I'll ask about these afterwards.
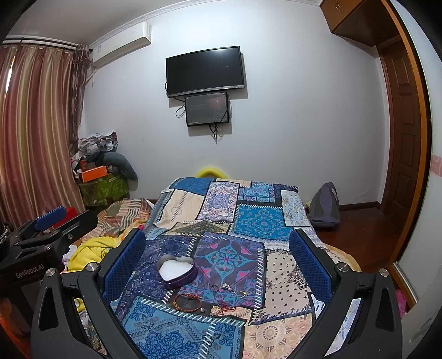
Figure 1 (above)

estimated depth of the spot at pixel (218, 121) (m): 1.5
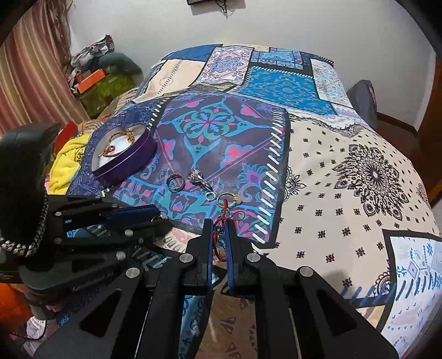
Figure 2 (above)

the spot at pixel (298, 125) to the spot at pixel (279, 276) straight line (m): 0.2
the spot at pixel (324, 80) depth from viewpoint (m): 0.4
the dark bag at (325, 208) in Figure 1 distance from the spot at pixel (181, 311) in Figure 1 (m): 1.5
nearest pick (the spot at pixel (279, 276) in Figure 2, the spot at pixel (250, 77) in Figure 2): spot at pixel (279, 276) in Figure 2
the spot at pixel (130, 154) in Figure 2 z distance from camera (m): 0.2
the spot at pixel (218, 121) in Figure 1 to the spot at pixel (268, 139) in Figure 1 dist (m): 0.5
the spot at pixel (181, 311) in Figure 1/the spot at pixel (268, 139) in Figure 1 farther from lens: spot at pixel (268, 139) in Figure 1
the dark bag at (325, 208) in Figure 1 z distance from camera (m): 1.3
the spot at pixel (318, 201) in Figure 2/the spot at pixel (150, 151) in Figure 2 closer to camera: spot at pixel (318, 201) in Figure 2
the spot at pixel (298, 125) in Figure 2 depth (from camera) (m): 0.2
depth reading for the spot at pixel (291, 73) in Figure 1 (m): 1.3
